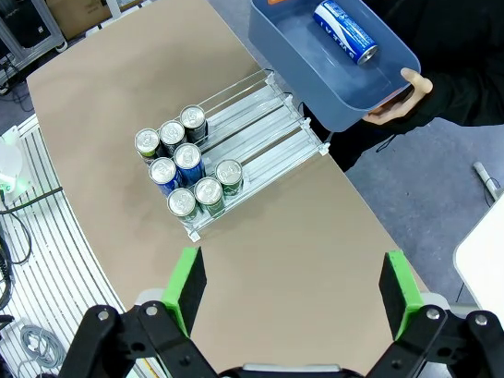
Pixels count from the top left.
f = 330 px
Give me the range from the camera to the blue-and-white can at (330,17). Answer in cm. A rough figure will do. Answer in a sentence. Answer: The estimated depth of the blue-and-white can at (330,17) from the camera is 58 centimetres.
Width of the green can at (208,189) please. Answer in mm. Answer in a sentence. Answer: The estimated width of the green can at (208,189) is 51 millimetres.
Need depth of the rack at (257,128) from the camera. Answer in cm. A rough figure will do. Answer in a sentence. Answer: The camera is separated from the rack at (257,128) by 79 centimetres.
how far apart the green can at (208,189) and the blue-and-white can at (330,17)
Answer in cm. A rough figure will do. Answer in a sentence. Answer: The straight-line distance between the green can at (208,189) and the blue-and-white can at (330,17) is 40 centimetres.
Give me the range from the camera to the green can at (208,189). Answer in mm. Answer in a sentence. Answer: The camera is separated from the green can at (208,189) by 594 millimetres.
